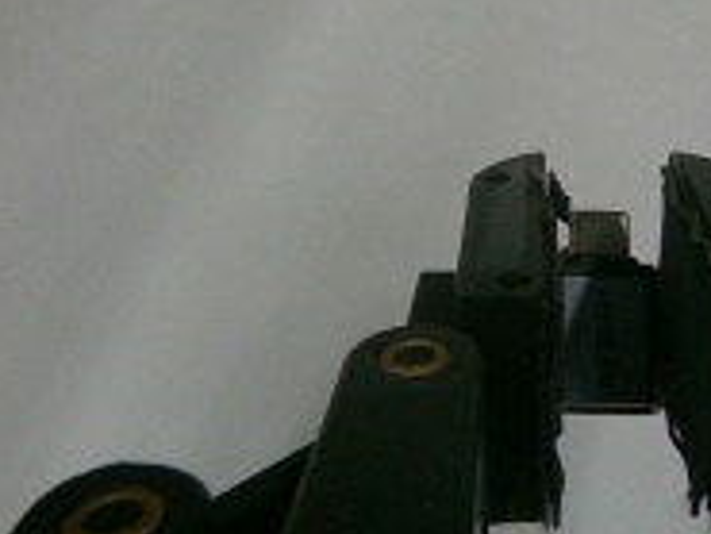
point (224, 409) depth value	195 mm
point (463, 197) vs point (678, 459) nearer camera	point (678, 459)
distance from camera to point (63, 5)	246 mm
